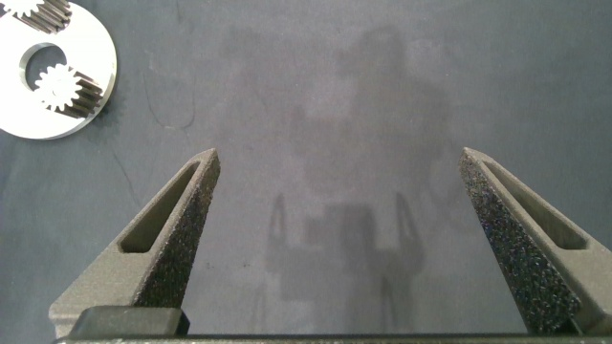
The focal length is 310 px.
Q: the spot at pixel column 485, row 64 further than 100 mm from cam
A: Yep.
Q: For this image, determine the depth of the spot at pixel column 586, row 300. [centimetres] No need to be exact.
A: 7 cm or so.
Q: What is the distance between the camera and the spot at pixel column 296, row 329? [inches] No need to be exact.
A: 10 in or so.
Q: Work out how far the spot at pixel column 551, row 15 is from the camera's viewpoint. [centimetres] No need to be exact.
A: Its depth is about 28 cm.
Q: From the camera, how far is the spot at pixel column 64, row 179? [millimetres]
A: 297 mm, roughly.
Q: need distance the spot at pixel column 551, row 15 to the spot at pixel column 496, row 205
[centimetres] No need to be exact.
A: Straight line: 28 cm.
